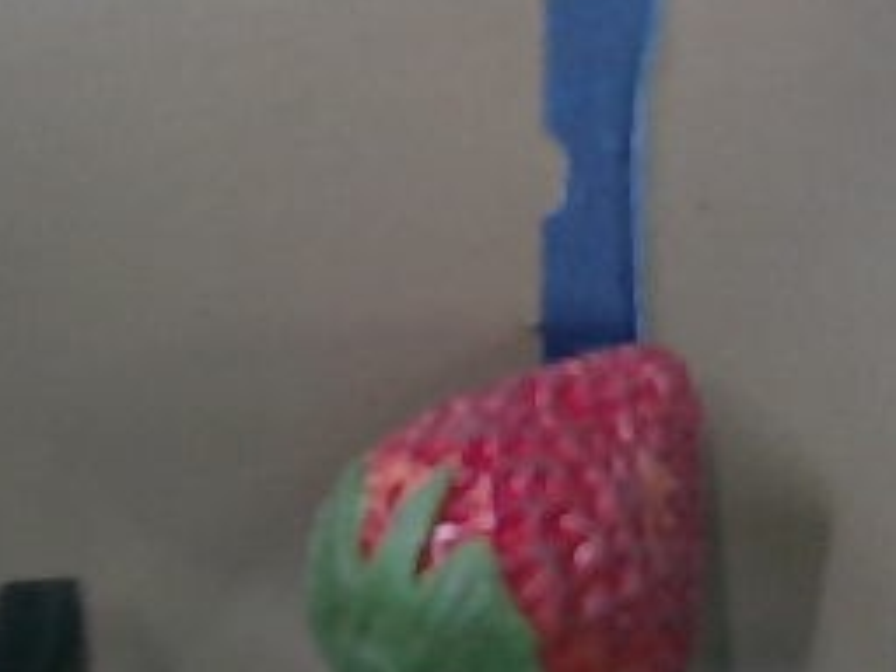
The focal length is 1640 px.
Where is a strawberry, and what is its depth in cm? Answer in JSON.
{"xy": [509, 561], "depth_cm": 13.0}
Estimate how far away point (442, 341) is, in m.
0.14
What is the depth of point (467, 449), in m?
0.13
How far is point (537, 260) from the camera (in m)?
0.14
